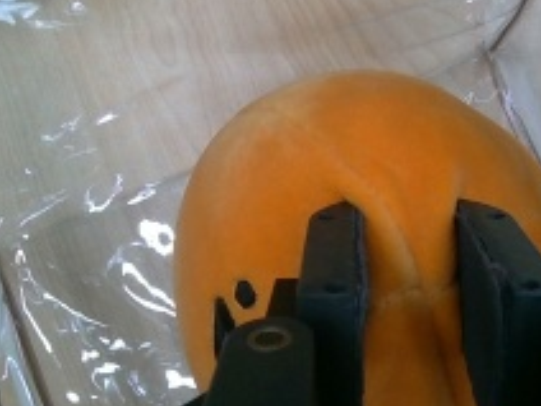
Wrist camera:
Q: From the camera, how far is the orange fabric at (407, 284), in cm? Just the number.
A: 9.1
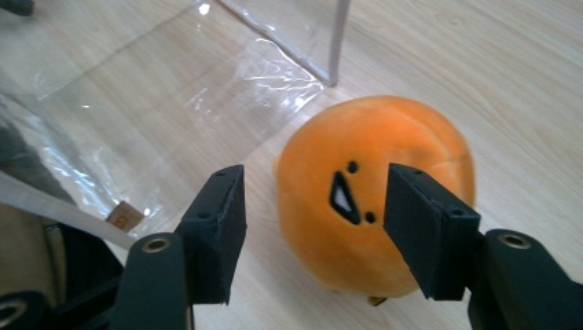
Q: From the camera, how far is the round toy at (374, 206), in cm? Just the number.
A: 14.6
